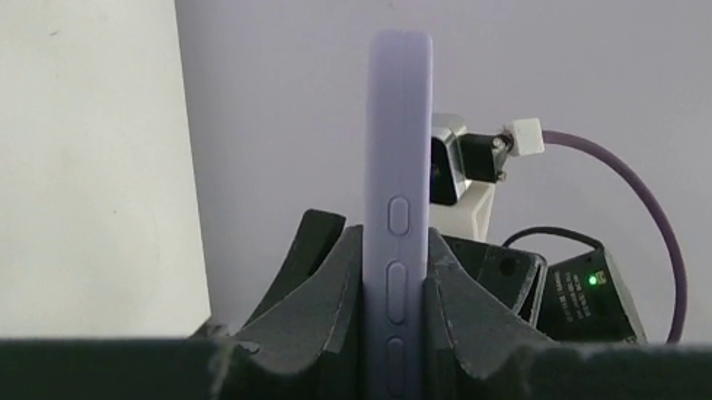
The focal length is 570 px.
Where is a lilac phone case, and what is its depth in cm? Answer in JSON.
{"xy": [399, 146], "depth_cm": 9.7}
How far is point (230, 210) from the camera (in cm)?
83.1
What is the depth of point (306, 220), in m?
0.294
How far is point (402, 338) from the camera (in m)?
0.099
